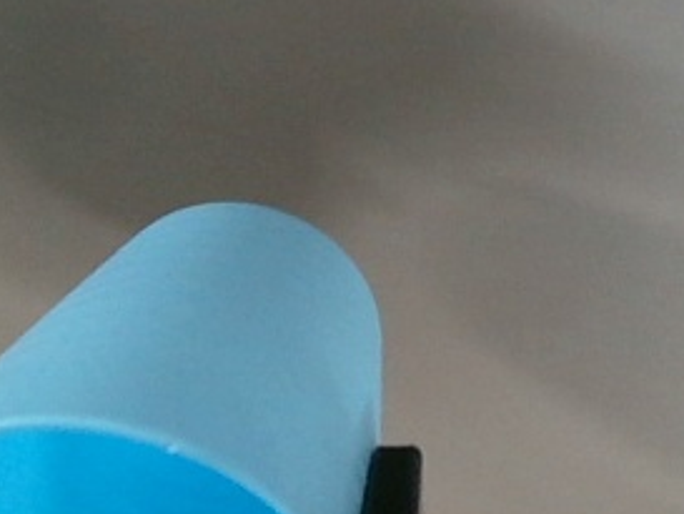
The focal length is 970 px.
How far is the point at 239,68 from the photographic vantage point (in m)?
0.249

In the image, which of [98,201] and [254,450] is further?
[98,201]

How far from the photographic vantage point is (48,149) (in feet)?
0.926

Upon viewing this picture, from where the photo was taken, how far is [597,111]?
0.226m

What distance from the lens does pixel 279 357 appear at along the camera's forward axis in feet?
0.493

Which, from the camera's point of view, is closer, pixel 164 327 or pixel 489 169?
pixel 164 327

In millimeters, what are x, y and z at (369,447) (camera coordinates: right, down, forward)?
(5, 30, 161)

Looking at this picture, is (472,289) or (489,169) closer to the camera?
(489,169)

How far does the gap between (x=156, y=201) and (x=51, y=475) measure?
106mm

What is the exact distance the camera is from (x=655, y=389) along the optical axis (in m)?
0.267

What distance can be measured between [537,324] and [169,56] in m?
0.122

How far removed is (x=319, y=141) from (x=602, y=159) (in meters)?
0.073

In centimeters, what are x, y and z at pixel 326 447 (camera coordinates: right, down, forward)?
(-0.2, 2.7, 14.4)

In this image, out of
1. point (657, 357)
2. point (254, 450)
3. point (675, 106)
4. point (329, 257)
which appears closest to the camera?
point (254, 450)

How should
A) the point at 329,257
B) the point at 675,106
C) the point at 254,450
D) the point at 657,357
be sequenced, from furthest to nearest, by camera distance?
the point at 657,357 > the point at 675,106 > the point at 329,257 > the point at 254,450

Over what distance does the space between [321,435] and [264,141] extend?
12.9 centimetres

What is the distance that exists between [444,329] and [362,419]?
11.9cm

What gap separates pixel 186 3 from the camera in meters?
0.243

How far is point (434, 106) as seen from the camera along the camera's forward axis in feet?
0.783

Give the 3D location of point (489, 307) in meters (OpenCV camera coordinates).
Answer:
(0.041, 0.013, 0.267)

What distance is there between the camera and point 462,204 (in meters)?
0.252

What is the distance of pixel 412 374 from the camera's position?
289 millimetres

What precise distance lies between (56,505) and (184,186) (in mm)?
108
